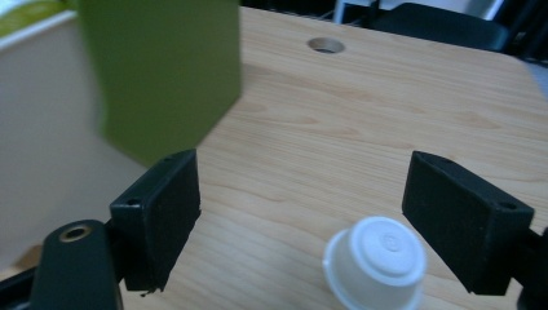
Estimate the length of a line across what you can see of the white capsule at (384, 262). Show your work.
True span ≈ 5.3 cm
Edge pixels: (323, 262), (425, 262)
Apparent span = 425 − 323 = 102 px
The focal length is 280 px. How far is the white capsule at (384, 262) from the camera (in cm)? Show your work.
Distance from the camera = focal length × true span / apparent span = 280 × 5.3 / 102 = 14.5 cm
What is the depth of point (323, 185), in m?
0.202
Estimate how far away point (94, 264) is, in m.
0.052
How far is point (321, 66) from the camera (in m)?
0.328
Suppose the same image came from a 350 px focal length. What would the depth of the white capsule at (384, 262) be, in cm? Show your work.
Distance from the camera = focal length × true span / apparent span = 350 × 5.3 / 102 = 18.2 cm
